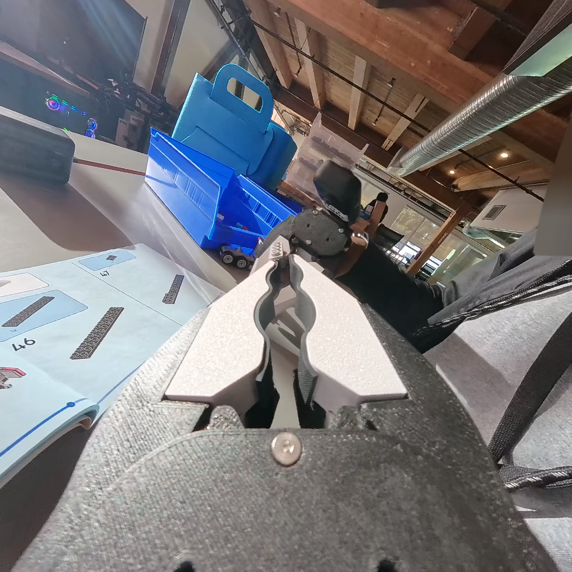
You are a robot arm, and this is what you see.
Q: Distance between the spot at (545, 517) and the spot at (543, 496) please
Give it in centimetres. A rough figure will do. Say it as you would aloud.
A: One centimetre
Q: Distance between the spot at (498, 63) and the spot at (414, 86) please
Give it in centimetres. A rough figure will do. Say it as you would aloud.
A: Eighty-nine centimetres
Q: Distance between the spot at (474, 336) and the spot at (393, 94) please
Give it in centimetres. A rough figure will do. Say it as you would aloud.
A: Six hundred sixteen centimetres
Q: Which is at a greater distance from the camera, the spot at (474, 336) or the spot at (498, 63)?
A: The spot at (498, 63)
